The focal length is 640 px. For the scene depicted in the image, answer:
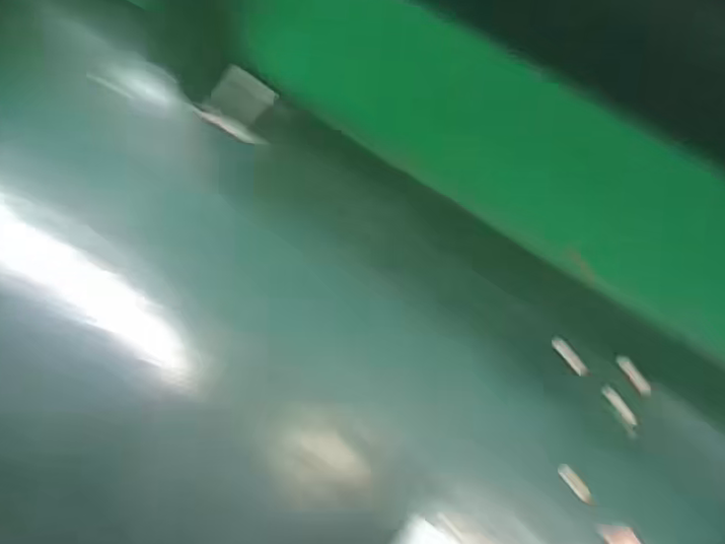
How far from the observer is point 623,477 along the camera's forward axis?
381mm

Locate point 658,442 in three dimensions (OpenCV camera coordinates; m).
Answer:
(0.175, 0.101, 0.381)

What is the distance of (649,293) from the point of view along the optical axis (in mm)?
573

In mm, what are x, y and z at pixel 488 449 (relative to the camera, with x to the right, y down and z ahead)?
(85, 119, 434)

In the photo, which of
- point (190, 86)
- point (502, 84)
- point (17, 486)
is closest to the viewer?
point (17, 486)

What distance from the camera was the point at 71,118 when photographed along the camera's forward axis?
548 millimetres

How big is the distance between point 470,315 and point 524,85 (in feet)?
0.690

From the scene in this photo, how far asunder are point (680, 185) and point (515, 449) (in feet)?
0.908

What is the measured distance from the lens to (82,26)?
0.534m

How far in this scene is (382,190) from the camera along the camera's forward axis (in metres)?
0.455

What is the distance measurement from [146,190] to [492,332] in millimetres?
329

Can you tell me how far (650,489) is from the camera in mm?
372

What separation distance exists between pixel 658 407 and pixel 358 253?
221 mm

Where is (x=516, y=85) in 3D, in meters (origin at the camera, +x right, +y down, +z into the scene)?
(0.126, -0.153, 0.527)

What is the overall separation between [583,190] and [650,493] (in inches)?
10.66

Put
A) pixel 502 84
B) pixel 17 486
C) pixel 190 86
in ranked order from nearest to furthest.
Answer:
pixel 17 486, pixel 190 86, pixel 502 84

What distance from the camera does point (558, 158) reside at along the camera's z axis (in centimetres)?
54.2

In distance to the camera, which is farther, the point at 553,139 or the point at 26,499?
the point at 553,139

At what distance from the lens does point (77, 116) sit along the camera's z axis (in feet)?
1.800

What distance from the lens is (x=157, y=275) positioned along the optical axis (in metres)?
0.578

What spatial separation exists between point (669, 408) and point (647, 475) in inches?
1.69

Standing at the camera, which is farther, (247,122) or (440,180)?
(440,180)
